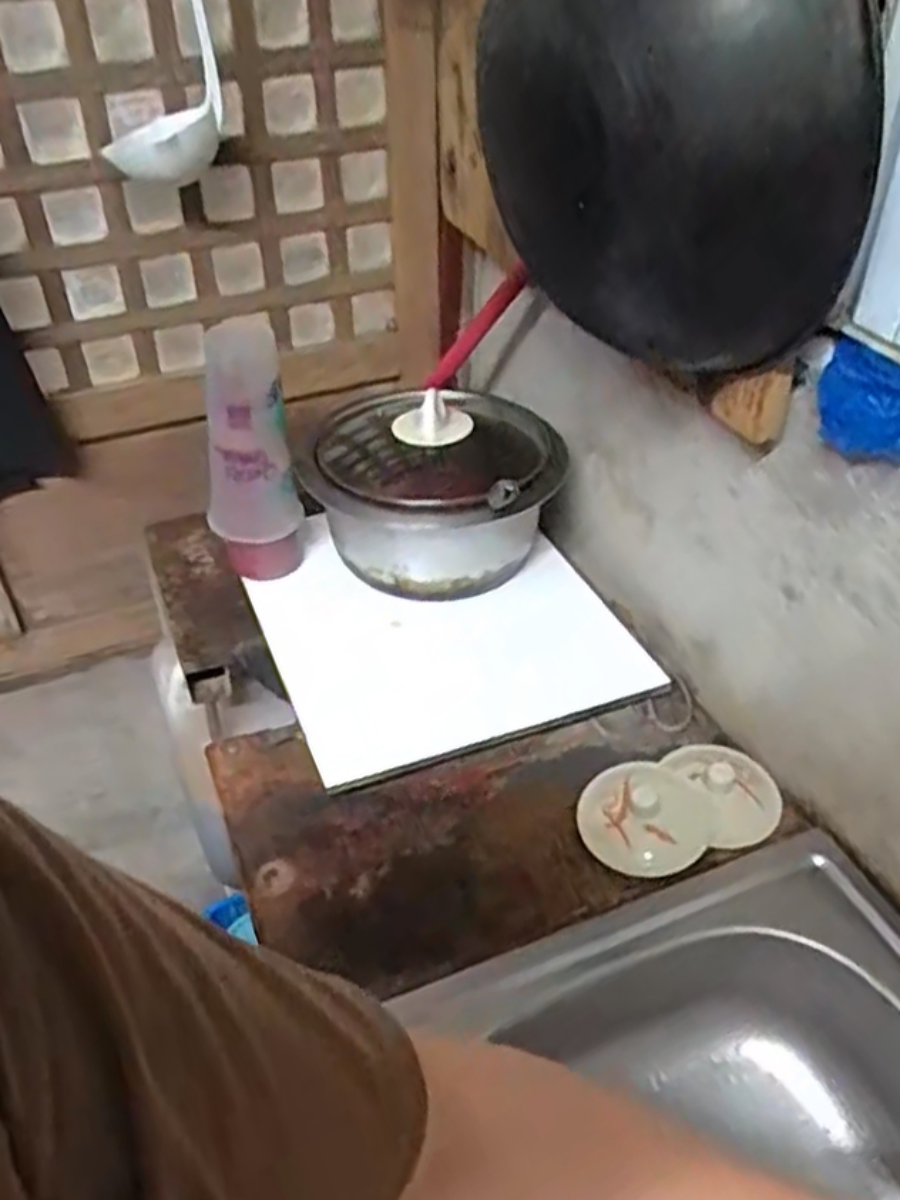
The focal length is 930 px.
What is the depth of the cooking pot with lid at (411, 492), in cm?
86.0
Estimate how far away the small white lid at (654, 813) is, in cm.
68.1
